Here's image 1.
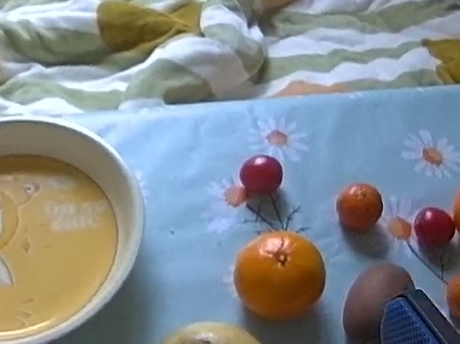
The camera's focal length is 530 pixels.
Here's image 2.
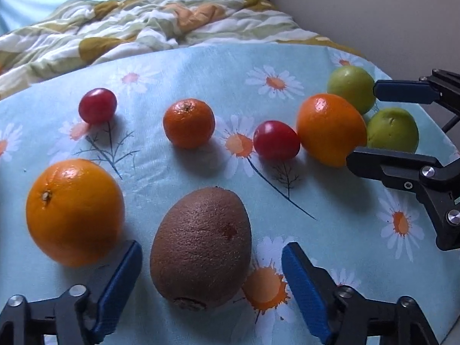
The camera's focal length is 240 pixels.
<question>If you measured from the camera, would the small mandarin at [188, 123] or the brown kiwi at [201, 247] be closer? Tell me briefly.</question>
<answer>It's the brown kiwi.</answer>
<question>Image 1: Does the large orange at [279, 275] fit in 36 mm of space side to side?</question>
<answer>No</answer>
